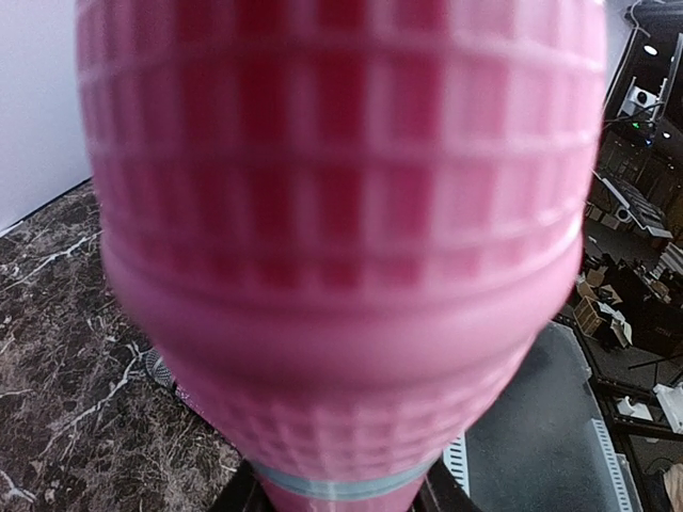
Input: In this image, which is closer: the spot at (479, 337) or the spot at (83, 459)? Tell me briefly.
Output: The spot at (479, 337) is closest.
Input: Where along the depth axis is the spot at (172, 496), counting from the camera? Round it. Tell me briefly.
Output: The camera is 11 inches from the spot at (172, 496).
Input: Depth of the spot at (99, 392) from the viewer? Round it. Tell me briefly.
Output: The camera is 14 inches from the spot at (99, 392).
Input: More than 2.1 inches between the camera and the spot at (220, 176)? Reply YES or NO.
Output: NO.
